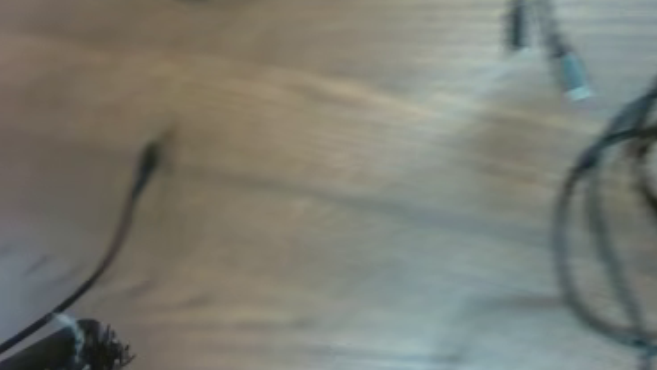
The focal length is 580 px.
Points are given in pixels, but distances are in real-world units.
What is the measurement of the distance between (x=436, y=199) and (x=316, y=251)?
0.090 m

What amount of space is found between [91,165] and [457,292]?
0.917 ft

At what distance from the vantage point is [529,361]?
35.8 centimetres

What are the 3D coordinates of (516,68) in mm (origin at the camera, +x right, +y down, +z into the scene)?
(113, -70, 333)

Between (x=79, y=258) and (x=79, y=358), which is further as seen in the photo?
(x=79, y=258)

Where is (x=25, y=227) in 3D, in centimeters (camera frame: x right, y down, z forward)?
(-22.7, 3.1, 48.1)

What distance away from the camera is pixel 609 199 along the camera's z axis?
0.325 meters

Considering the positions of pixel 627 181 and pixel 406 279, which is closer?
pixel 627 181

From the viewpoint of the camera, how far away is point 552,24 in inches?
12.68

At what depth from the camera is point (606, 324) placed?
337 mm

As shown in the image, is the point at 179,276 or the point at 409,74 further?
the point at 179,276

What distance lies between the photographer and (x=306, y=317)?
1.337 feet

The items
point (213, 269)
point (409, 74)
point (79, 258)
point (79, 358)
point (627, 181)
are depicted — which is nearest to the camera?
point (79, 358)

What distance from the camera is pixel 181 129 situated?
42.0cm

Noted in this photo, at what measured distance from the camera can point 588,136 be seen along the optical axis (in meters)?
0.324

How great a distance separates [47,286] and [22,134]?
117mm

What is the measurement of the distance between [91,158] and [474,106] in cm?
28.1

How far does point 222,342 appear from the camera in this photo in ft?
1.424

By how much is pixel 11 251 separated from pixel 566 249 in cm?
41.4

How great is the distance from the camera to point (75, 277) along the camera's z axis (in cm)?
47.1

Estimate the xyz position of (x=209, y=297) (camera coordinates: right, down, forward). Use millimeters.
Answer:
(-81, 79, 432)

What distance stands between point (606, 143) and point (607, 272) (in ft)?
0.255

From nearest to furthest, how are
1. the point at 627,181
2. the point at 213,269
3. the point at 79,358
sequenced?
the point at 79,358
the point at 627,181
the point at 213,269
